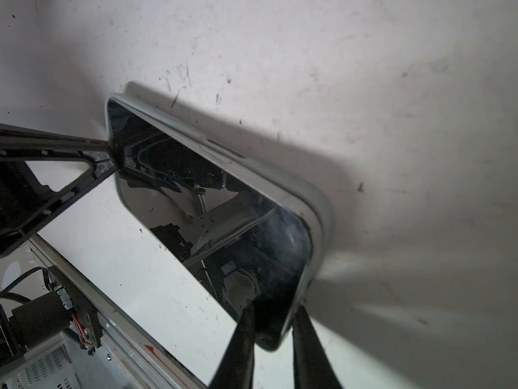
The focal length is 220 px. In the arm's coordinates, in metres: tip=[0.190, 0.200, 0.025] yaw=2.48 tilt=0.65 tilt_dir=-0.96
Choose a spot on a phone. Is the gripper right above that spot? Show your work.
Phone: at (239, 220)
Where the gripper would land: (271, 316)
Gap right in the picture: about -0.017 m
Gap up in the picture: about 0.038 m
Picture right, in the arm's axes = (cos(yaw), sin(yaw)) = (cos(2.48), sin(2.48)) = (-0.789, 0.614)
Picture up, in the arm's axes = (-sin(yaw), cos(yaw)) = (-0.614, -0.789)
Move = gap right * picture right + gap up * picture up = -0.017 * (-0.789, 0.614) + 0.038 * (-0.614, -0.789) = (-0.010, -0.040) m
Goal = tip + move = (0.190, 0.200) + (-0.010, -0.040) = (0.180, 0.160) m
Length of the move = sqrt((-0.010)^2 + (-0.040)^2) = 0.041 m
Lined up (within 0.02 m)? 0.041 >= 0.02, so no
